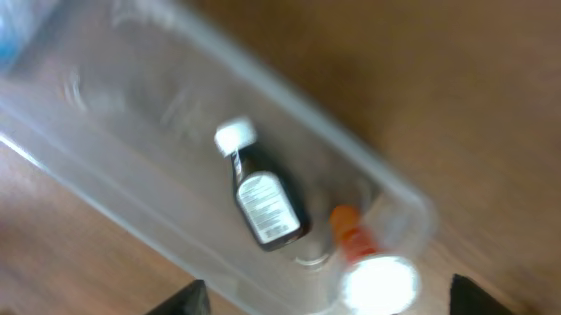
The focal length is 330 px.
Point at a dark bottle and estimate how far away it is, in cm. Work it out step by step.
Location: (267, 196)
Endpoints: (228, 122), (290, 242)
Size in the image = √((290 - 228)² + (242 - 122)²) = 135 px
Real size ≈ 11.1 cm
Depth = focal length · real size / size in the image = 330 · 11.1 / 135 = 27.1 cm
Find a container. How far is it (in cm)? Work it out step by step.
Location: (125, 85)
Endpoints: (39, 33), (331, 243)
Size in the image = √((331 - 39)² + (243 - 33)²) = 360 px
Real size ≈ 32.1 cm
Depth = focal length · real size / size in the image = 330 · 32.1 / 360 = 29.4 cm
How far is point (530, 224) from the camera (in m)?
0.317
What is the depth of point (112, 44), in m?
0.284
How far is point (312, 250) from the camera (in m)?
0.313
